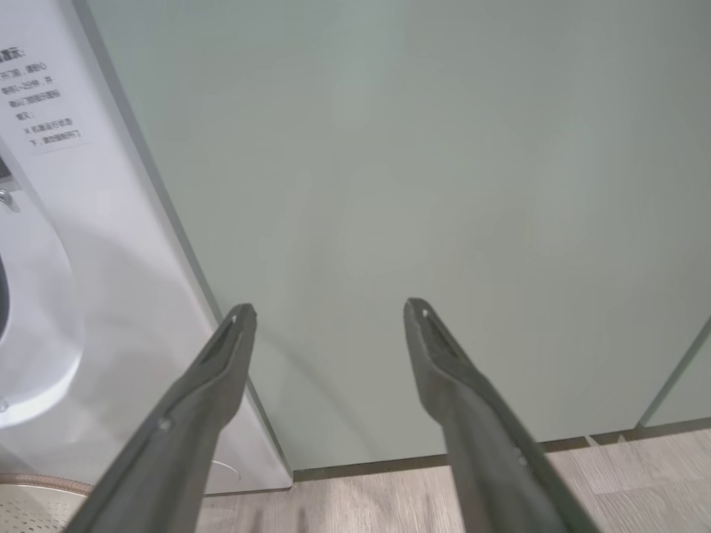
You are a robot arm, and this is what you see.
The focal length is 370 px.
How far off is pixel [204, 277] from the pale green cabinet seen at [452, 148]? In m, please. About 0.181 meters.
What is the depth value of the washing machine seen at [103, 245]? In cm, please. Roughly 22.4 centimeters from the viewpoint.
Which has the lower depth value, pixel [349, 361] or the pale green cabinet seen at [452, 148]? Closer: the pale green cabinet seen at [452, 148]
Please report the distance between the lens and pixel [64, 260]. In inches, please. It's roughly 9.7 inches from the lens.
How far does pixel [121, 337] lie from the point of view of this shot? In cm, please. Its depth is about 27.4 centimeters.
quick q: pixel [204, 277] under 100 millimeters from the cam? No
